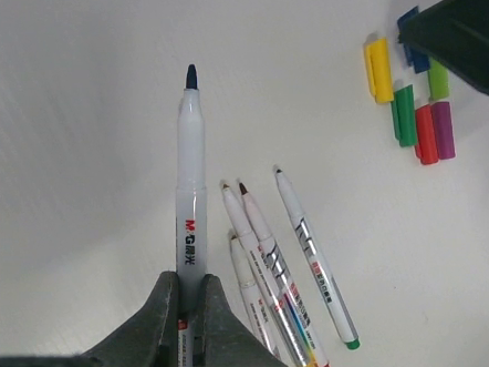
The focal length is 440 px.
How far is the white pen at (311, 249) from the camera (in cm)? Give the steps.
Actual size ≈ 12.8 cm
Endpoints: (278, 169), (353, 348)
Size in pixels = sqrt((353 - 278)^2 + (348 - 169)^2) = 194 px
Distance = focal length * actual size / size in pixels = 440 * 12.8 / 194 = 29.0 cm
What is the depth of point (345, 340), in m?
0.285
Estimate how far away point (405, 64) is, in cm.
30.4
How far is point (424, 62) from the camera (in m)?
0.304
